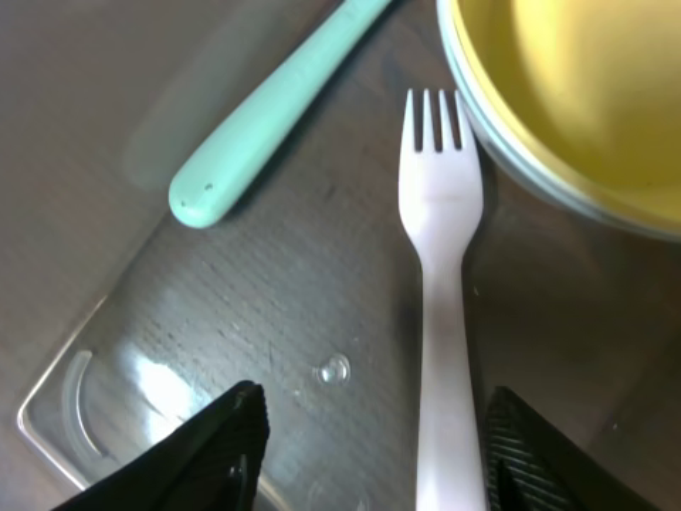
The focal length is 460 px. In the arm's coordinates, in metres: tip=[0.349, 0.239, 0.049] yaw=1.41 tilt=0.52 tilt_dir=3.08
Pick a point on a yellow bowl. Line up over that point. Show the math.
Yellow bowl: at (647, 104)
Going straight down, the gripper lands at: (380, 375)
Error right in the picture ≈ 0.080 m
Error up in the picture ≈ 0.082 m
Picture right, in the arm's axes = (cos(yaw), sin(yaw)) = (cos(1.41), sin(1.41)) = (0.160, 0.987)
Picture up, in the arm's axes = (-sin(yaw), cos(yaw)) = (-0.987, 0.160)
Move = error right · picture right + error up · picture up = 0.080 · (0.160, 0.987) + 0.082 · (-0.987, 0.160) = (-0.068, 0.092) m
New position = tip + move = (0.349, 0.239) + (-0.068, 0.092) = (0.281, 0.331) m
Length of the move = √((-0.068)² + 0.092²) = 0.114 m
Already lined up (within 0.02 m)? 0.114 ≥ 0.02, so no
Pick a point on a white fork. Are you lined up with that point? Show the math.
White fork: at (439, 175)
Going straight down, the gripper lands at: (380, 375)
Error right in the picture ≈ 0.019 m
Error up in the picture ≈ 0.063 m
Picture right, in the arm's axes = (cos(yaw), sin(yaw)) = (cos(1.41), sin(1.41)) = (0.160, 0.987)
Picture up, in the arm's axes = (-sin(yaw), cos(yaw)) = (-0.987, 0.160)
Move = error right · picture right + error up · picture up = 0.019 · (0.160, 0.987) + 0.063 · (-0.987, 0.160) = (-0.059, 0.029) m
New position = tip + move = (0.349, 0.239) + (-0.059, 0.029) = (0.290, 0.268) m
Length of the move = √((-0.059)² + 0.029²) = 0.066 m
Lined up (within 0.02 m)? 0.066 ≥ 0.02, so no
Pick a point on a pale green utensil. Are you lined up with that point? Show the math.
Pale green utensil: at (214, 176)
Going straight down, the gripper lands at: (380, 375)
Error right in the picture ≈ -0.053 m
Error up in the picture ≈ 0.063 m
Picture right, in the arm's axes = (cos(yaw), sin(yaw)) = (cos(1.41), sin(1.41)) = (0.160, 0.987)
Picture up, in the arm's axes = (-sin(yaw), cos(yaw)) = (-0.987, 0.160)
Move = error right · picture right + error up · picture up = -0.053 · (0.160, 0.987) + 0.063 · (-0.987, 0.160) = (-0.071, -0.042) m
New position = tip + move = (0.349, 0.239) + (-0.071, -0.042) = (0.278, 0.197) m
Length of the move = √((-0.071)² + (-0.042)²) = 0.082 m
Lined up (within 0.02 m)? 0.082 ≥ 0.02, so no
